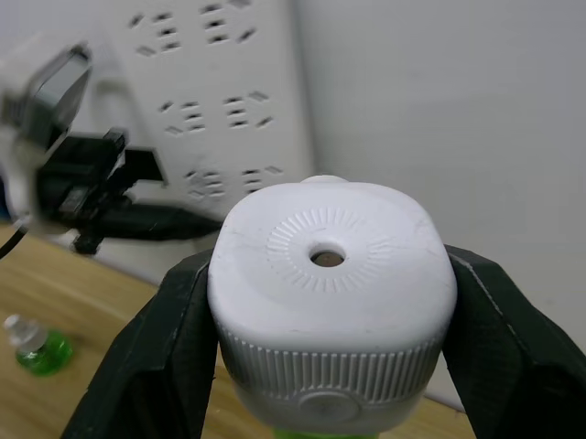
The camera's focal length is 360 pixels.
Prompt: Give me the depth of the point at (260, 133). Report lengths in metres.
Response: The z-distance from the camera to the point at (260, 133) is 0.185 m.

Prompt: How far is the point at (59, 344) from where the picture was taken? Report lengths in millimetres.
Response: Along the camera's viewing axis, the point at (59, 344) is 359 mm out.

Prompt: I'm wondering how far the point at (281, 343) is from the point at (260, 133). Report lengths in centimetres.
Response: The direct distance between the point at (260, 133) and the point at (281, 343) works out to 13.7 cm.

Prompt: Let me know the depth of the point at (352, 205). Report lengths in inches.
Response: Measured from the camera, the point at (352, 205) is 3.7 in away.

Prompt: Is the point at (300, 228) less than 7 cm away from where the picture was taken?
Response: no

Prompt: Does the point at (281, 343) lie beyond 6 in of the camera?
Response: no

